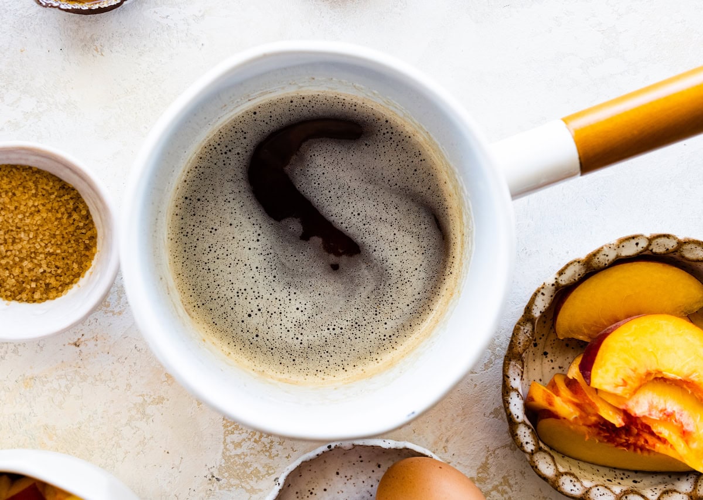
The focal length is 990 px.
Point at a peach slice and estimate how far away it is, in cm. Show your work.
Position in the image: (606, 448)
Endpoints: (537, 431), (690, 468)
Apparent span = √((690 - 537)² + (468 - 431)²) = 157 px
Physical span ≈ 7.0 cm
Distance = focal length × physical span / apparent span = 990 × 7.0 / 157 = 44.1 cm
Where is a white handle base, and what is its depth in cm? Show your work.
Position in the image: (537, 157)
Endpoints: (501, 169), (575, 145)
Apparent span = √((575 - 501)² + (169 - 145)²) = 78 px
Physical span ≈ 2.8 cm
Distance = focal length × physical span / apparent span = 990 × 2.8 / 78 = 35.5 cm
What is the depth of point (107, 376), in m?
0.459
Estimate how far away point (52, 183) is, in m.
0.447
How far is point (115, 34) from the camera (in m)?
0.455
